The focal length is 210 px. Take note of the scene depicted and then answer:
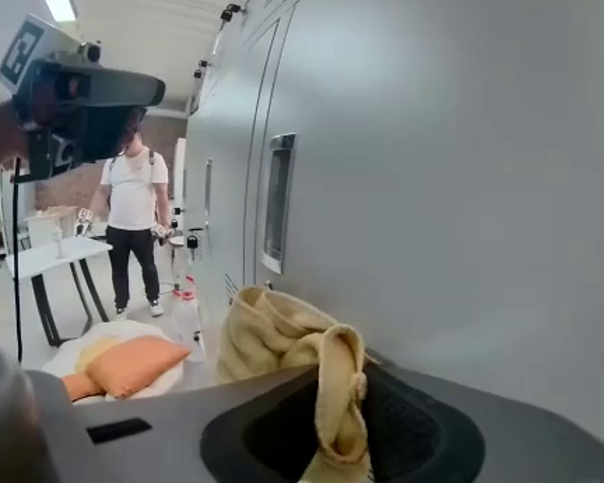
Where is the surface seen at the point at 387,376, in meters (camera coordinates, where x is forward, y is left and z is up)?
(0.080, -0.037, -0.062)

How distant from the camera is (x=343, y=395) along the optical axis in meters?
0.086

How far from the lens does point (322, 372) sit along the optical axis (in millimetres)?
87

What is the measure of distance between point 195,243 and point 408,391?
0.445 meters

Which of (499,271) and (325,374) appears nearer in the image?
(499,271)

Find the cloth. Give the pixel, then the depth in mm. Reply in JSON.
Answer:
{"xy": [297, 335], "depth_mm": 113}

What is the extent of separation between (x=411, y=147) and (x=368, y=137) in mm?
25

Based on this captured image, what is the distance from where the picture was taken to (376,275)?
0.092 metres

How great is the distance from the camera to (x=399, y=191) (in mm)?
80

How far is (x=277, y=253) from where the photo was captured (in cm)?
17.2

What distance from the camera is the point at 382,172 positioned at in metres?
0.087

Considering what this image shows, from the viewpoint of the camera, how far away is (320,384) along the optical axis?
0.085m

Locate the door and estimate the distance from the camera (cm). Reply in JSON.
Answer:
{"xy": [527, 184], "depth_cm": 4.0}

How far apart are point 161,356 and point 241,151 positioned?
1404 millimetres

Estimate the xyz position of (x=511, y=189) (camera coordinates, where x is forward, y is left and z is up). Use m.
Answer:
(0.045, -0.063, 0.018)

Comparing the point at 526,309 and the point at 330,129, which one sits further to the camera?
the point at 330,129

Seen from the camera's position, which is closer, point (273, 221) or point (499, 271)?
point (499, 271)

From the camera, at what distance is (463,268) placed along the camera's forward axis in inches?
2.33

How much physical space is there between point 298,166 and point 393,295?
10.3cm
